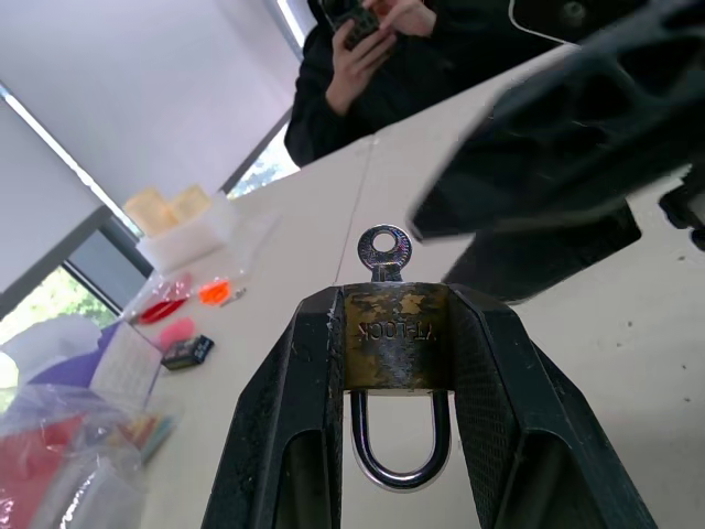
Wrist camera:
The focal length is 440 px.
**Camera distance of the key at pixel x=384, y=250, in cm?**
11

**Distance from the spot at x=510, y=274 to the key at pixel x=384, y=250, in cm?**
3

**Checking: how far is the padlock at pixel x=396, y=335 from my camera right now, in cm?**
9

**What's the distance from my viewpoint to the spot at x=38, y=89, in cm?**
82

**Please tell me the depth of the spot at x=301, y=396 as seen from the camera. I need it in cm.**
6

